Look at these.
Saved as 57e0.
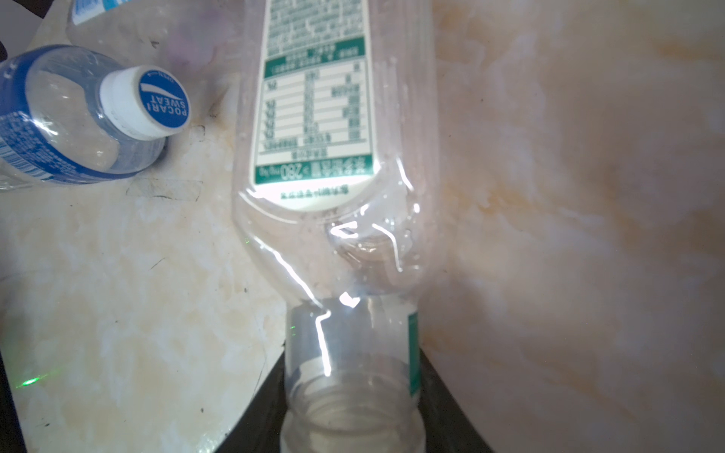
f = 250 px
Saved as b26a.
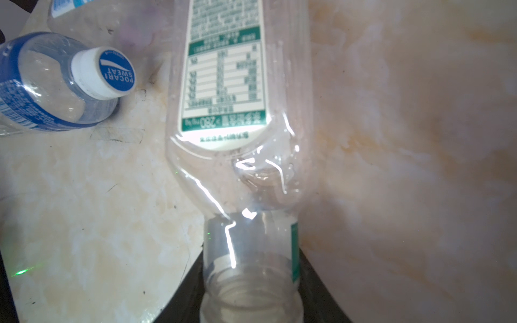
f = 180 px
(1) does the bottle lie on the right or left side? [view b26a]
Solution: left
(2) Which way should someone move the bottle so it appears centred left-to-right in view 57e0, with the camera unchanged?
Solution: right
